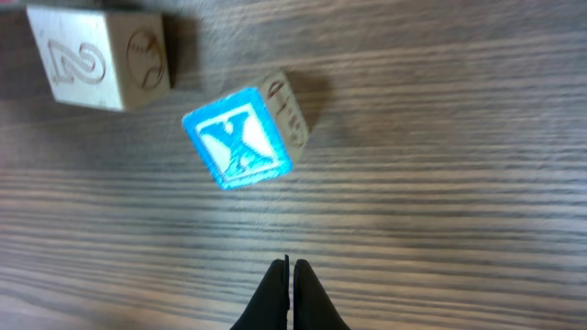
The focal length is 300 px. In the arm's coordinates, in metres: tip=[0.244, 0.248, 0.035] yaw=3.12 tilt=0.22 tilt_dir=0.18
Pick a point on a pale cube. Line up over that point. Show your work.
Pale cube: at (101, 46)
Spot straight below the gripper: (312, 196)
Gap right in the image ≈ -0.064 m
Gap up in the image ≈ 0.065 m
Image right, in the arm's axes = (cos(yaw), sin(yaw)) = (cos(3.12), sin(3.12)) = (-1.000, 0.022)
Image up, in the arm's axes = (-sin(yaw), cos(yaw)) = (-0.022, -1.000)
Move = gap right * image right + gap up * image up = -0.064 * (-1.000, 0.022) + 0.065 * (-0.022, -1.000) = (0.063, -0.066) m
Goal = tip + move = (0.244, 0.248) + (0.063, -0.066) = (0.307, 0.182) m
Length of the move = sqrt(0.063^2 + (-0.066)^2) = 0.091 m
Lined up before moving (within 0.02 m)? 0.091 >= 0.02, so no
